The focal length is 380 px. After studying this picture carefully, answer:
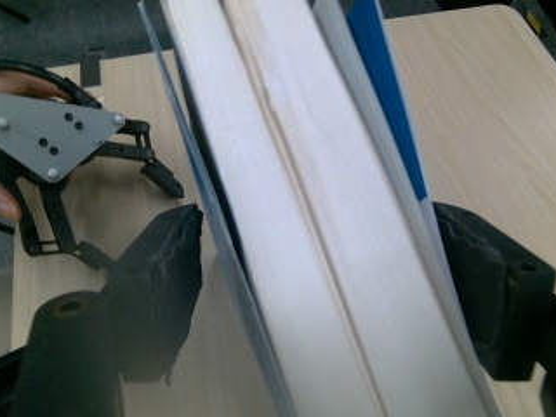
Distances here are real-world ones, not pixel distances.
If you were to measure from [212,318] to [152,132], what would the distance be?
19.5 centimetres

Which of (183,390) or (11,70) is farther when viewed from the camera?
(183,390)

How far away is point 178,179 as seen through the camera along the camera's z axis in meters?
0.357

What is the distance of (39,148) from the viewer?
8.49 inches

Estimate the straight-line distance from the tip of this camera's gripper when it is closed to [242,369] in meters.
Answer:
0.213

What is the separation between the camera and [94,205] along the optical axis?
34.1 cm

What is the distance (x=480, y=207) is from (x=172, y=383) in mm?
310

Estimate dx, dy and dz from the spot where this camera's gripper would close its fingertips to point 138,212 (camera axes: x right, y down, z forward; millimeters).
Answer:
(-135, -4, 229)

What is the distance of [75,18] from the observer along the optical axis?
137.2cm

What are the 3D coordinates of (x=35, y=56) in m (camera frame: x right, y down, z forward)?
(-0.835, -0.524, 1.287)

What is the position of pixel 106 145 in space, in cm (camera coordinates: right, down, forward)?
(-13.4, -5.0, 29.5)

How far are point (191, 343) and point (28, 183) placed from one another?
202mm

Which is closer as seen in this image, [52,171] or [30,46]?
[52,171]

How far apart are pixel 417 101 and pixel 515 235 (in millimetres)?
167

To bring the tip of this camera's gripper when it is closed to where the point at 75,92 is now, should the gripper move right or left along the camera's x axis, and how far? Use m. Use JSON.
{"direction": "left", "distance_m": 0.140}

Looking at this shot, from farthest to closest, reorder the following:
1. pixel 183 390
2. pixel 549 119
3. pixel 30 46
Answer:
pixel 30 46
pixel 549 119
pixel 183 390

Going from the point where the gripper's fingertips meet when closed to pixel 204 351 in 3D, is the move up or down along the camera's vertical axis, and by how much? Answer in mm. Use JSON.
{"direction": "down", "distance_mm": 104}

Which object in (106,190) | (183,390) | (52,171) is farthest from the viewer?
(106,190)

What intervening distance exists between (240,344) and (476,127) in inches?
12.68

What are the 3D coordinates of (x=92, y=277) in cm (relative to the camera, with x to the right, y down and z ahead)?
(-15.5, 5.8, 31.4)

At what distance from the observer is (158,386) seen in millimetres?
282

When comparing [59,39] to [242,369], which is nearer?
[242,369]

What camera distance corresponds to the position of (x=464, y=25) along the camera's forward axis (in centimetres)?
45.7

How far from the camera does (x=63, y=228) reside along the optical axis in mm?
275

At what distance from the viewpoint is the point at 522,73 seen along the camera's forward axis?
0.430 metres

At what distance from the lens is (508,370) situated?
76 millimetres

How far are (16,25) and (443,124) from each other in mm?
1572
